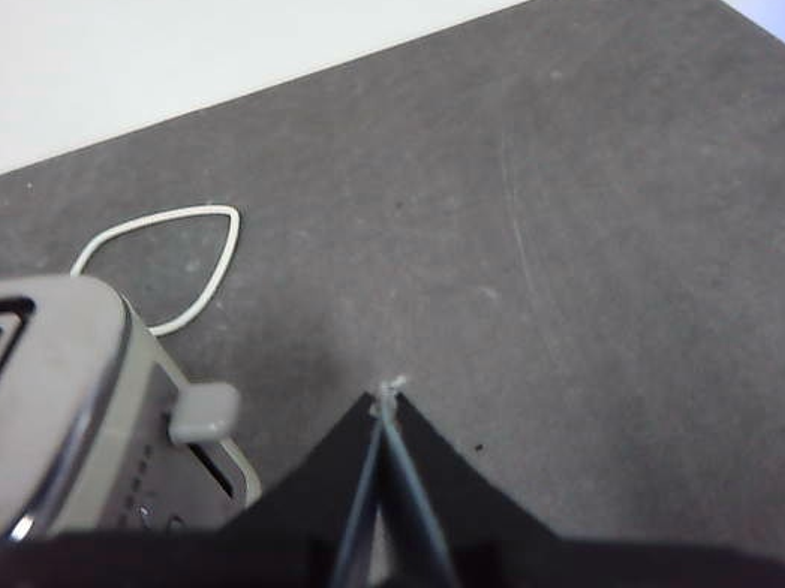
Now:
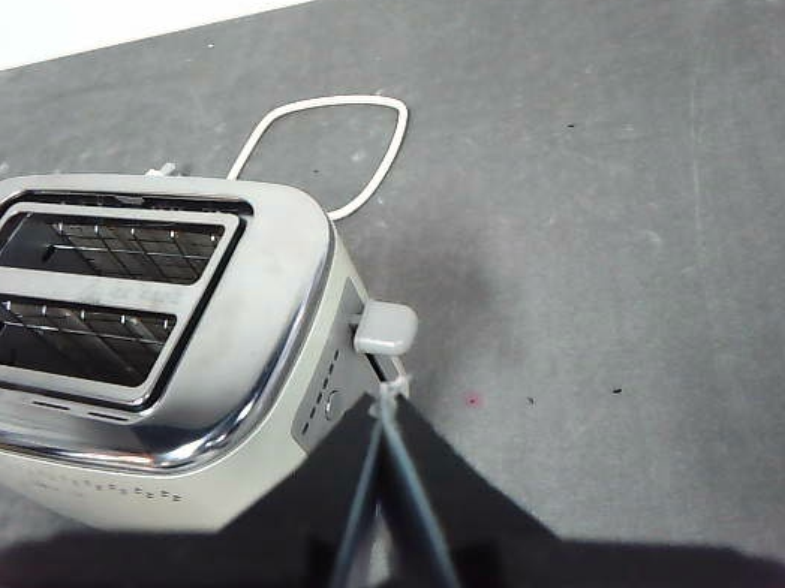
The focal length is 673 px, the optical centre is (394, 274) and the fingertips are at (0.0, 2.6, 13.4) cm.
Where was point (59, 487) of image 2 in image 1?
out of view
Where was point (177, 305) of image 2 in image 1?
out of view
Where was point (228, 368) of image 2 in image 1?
out of view
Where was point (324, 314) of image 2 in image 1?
[123, 403]
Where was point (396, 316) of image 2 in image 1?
[217, 397]
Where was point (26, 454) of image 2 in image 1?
out of view
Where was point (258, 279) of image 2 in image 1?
[38, 375]
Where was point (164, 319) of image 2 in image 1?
out of view
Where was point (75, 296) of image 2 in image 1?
out of view
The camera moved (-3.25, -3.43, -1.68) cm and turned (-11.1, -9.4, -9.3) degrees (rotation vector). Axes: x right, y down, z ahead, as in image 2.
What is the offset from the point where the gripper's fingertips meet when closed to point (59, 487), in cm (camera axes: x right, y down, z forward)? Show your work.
In image 1: out of view, so can't triangulate
Depth by eye ≈ 32.7 cm
Right of the camera ≈ -16.1 cm
Down from the camera ≈ 10.2 cm
From the fingertips = (right, down, depth) − fingertips = (-16.1, 10.2, 32.7) − (0.0, 2.6, 13.4) = (-16.1, 7.6, 19.3) cm
Is that point where the fingertips would close? no
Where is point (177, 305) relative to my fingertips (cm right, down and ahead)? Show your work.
In image 1: out of view, so can't triangulate
Depth by eye ≈ 29.8 cm
Right of the camera = (x − centre x) × depth ÷ focal length = (177 − 394) × 29.8 ÷ 673 = -9.6 cm
Down from the camera = (y − centre y) × depth ÷ focal length = (305 − 274) × 29.8 ÷ 673 = 1.4 cm
From the fingertips = (right, down, depth) − fingertips = (-9.6, 1.4, 29.8) − (0.0, 2.6, 13.4) = (-9.6, -1.2, 16.4) cm
Is that point where the fingertips would close? no
